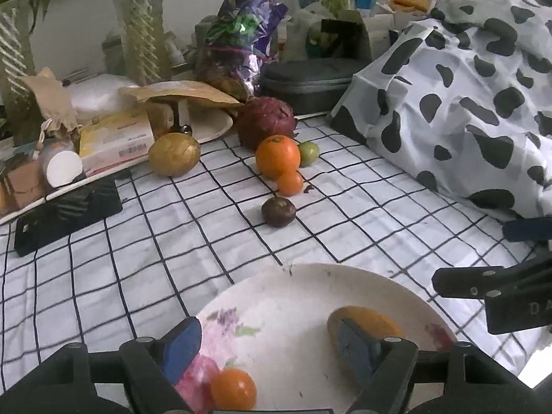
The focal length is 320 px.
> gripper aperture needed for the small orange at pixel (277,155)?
2.0 inches.
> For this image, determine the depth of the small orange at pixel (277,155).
13.4 inches.
